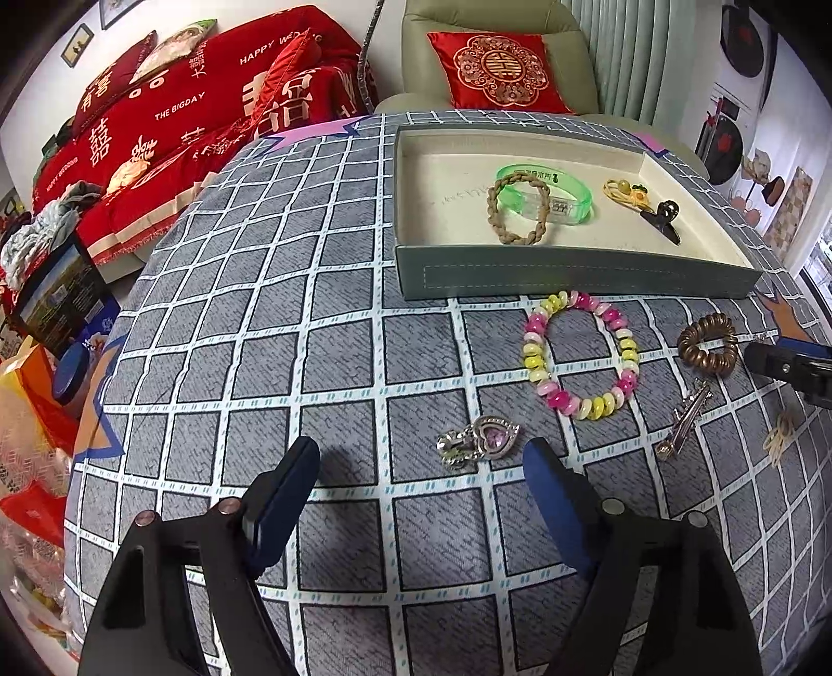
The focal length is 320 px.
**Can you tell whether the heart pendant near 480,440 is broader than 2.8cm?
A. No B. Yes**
A

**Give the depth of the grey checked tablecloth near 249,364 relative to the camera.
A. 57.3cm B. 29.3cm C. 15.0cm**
C

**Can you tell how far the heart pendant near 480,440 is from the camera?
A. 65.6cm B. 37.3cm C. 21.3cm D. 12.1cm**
D

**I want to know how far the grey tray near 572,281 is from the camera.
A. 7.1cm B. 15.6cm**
B

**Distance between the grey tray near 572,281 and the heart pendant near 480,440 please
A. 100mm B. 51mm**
A

